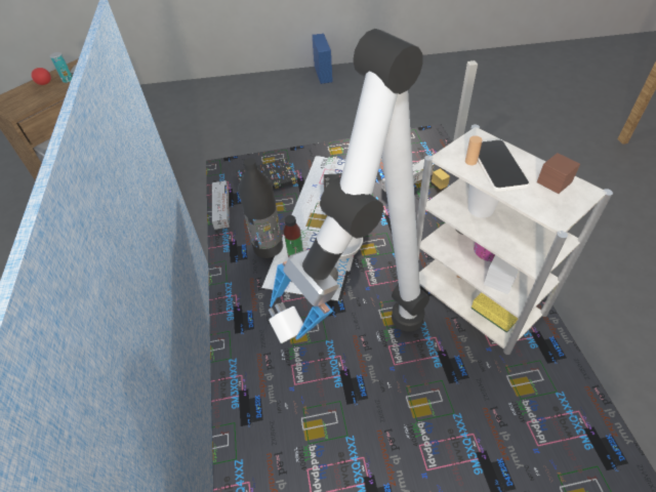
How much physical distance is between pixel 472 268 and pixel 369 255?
316 millimetres

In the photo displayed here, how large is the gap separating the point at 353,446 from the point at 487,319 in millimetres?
453

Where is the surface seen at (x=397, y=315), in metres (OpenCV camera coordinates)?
(0.170, 0.170, 1.153)

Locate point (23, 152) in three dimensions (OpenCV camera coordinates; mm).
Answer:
(-1511, -465, 2330)

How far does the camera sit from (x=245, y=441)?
1.004 metres

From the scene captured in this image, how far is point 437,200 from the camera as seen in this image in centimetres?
107.2

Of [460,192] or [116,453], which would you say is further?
[460,192]

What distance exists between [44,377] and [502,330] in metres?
0.954

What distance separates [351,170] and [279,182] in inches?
37.05

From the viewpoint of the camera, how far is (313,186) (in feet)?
5.048

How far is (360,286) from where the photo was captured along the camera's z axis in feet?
4.134

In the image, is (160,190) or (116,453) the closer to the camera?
(116,453)

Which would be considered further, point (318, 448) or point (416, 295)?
point (416, 295)

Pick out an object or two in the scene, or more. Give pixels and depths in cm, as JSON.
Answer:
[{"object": "bottle", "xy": [292, 236], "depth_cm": 125.7}, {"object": "plug", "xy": [285, 322], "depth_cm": 79.0}, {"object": "cube", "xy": [558, 173], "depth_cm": 85.0}]

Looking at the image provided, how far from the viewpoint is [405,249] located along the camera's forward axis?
0.914 meters

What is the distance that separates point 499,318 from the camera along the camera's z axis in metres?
1.127

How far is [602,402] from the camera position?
1.021 m

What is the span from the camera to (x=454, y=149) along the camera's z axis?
38.53 inches
